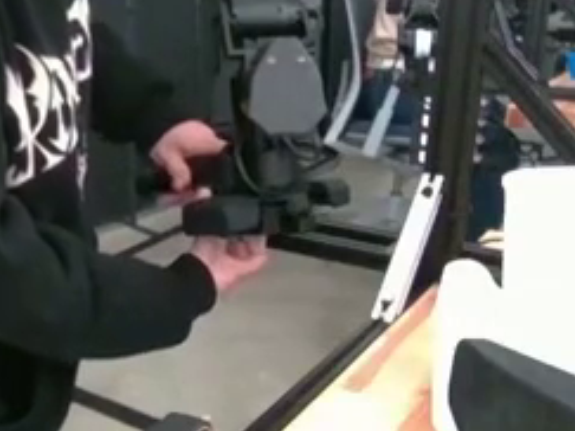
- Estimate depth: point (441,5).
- 72.8 cm
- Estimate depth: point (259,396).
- 204.0 cm
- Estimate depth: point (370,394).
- 58.1 cm
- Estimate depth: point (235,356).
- 225.4 cm
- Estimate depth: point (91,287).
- 53.7 cm
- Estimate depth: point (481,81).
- 73.2 cm
